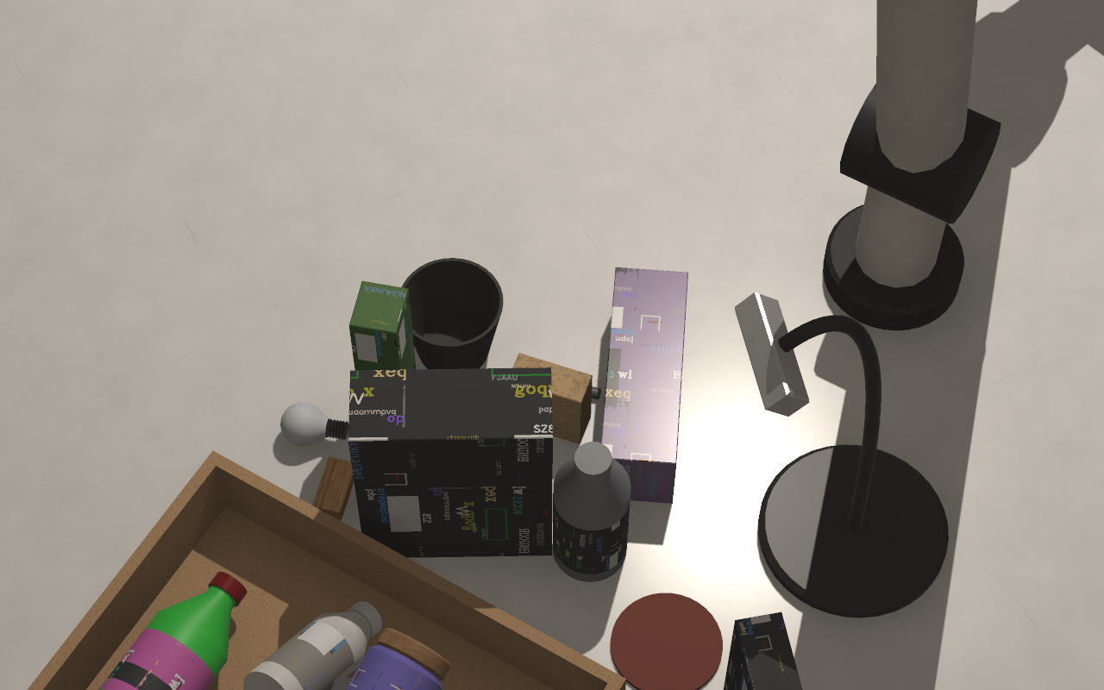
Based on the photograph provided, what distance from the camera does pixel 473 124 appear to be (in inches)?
87.25

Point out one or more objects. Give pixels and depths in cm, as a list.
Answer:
- box (454,460): 182.9 cm
- jar (399,665): 179.0 cm

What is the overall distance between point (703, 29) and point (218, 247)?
1.722 feet

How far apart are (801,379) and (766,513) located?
12.59 inches

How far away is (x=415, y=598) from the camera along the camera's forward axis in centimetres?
192.0

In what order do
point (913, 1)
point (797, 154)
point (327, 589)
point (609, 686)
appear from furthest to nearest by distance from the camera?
point (797, 154) > point (327, 589) > point (609, 686) > point (913, 1)

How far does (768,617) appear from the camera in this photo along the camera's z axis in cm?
175.3

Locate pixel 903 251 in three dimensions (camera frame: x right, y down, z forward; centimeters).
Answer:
(30.7, -8.2, 202.9)

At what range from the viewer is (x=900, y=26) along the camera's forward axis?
5.505 ft

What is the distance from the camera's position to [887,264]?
2.052 meters

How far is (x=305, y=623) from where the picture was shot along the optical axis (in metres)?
1.938

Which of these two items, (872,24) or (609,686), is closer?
(609,686)

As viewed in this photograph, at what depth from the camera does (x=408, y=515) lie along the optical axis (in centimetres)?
190.7

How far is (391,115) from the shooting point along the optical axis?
2222 millimetres

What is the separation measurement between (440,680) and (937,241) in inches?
23.42

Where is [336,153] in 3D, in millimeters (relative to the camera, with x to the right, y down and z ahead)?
(-204, -182, 2198)

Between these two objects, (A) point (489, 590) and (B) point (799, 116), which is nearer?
(A) point (489, 590)

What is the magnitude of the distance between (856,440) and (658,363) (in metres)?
0.194
